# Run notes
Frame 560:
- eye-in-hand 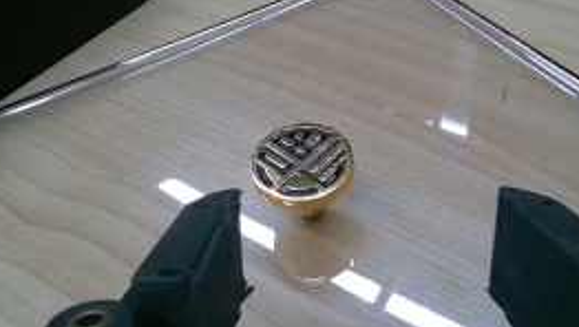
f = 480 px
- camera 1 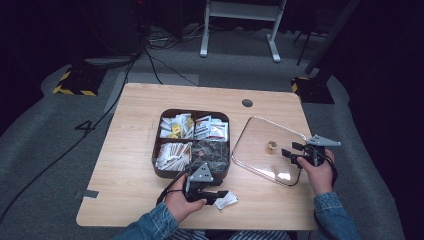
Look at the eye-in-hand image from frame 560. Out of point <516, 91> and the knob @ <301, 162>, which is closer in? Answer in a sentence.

Between point <516, 91> and the knob @ <301, 162>, the lens is nearest to the knob @ <301, 162>.

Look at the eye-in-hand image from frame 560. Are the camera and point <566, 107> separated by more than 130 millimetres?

Yes.

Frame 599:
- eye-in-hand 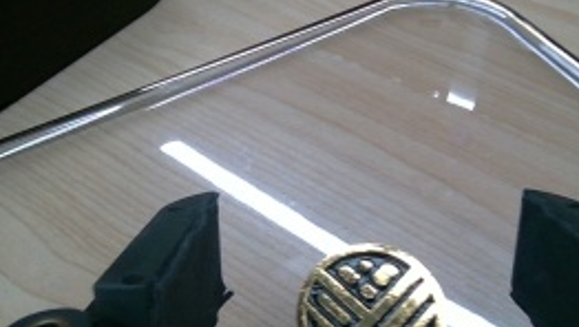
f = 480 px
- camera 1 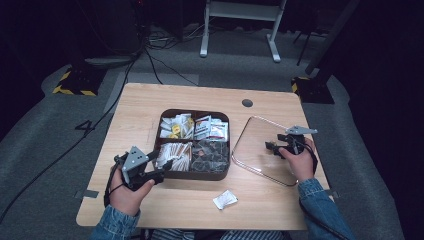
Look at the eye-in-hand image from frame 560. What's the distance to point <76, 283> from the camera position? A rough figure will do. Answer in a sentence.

The distance from the camera to point <76, 283> comes out to 168 millimetres.

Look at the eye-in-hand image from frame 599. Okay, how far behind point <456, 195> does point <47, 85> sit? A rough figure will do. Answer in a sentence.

The depth of point <47, 85> exceeds that of point <456, 195> by 54 millimetres.

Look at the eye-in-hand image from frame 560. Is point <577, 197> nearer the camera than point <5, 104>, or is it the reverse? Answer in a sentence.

In the depth comparison of point <577, 197> and point <5, 104>, the closer one is point <577, 197>.

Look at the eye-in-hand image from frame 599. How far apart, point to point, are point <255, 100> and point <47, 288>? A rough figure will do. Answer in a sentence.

The estimated distance from point <47, 288> to point <255, 100> is 95 millimetres.

